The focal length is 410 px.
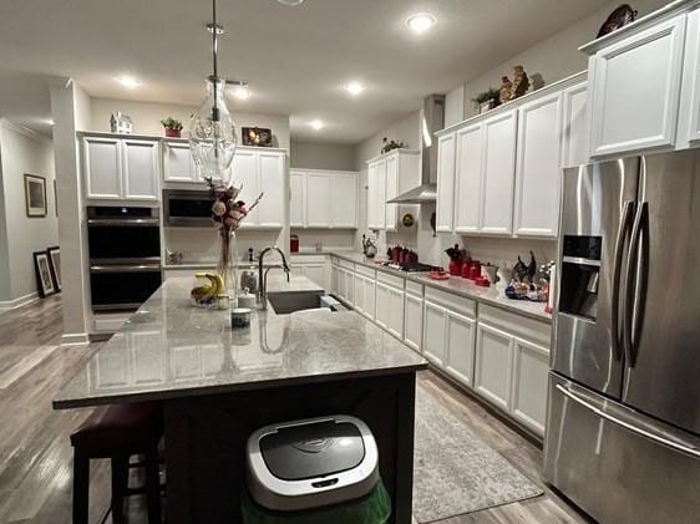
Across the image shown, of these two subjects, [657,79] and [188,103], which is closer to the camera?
[657,79]

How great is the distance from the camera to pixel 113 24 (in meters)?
3.09

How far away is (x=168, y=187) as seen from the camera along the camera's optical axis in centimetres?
501

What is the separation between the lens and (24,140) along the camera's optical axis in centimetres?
687

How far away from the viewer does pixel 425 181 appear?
4.81m

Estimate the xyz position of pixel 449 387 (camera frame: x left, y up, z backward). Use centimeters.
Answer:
(-88, -111, -364)

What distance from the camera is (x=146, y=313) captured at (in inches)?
96.6

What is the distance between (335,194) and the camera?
713cm

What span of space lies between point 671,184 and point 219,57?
352 centimetres

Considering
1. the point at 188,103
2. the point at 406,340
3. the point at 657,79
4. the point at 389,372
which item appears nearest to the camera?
the point at 389,372

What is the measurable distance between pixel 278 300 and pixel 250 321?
106cm

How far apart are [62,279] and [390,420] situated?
449 cm

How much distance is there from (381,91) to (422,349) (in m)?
2.83

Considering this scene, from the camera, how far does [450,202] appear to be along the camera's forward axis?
403cm

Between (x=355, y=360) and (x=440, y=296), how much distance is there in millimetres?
2201

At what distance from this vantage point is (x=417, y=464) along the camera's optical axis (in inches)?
96.7

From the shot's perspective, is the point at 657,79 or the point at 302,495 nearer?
the point at 302,495

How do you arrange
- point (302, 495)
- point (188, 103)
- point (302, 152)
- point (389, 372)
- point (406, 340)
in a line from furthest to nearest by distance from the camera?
point (302, 152) → point (188, 103) → point (406, 340) → point (389, 372) → point (302, 495)

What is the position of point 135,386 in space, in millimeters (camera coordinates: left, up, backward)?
(683, -397, -1334)

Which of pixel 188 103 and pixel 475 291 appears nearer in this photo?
pixel 475 291

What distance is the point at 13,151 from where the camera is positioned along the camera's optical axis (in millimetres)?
6517

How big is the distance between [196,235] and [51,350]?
1.98 meters

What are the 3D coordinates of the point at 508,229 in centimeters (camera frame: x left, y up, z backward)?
(-125, 26, -323)
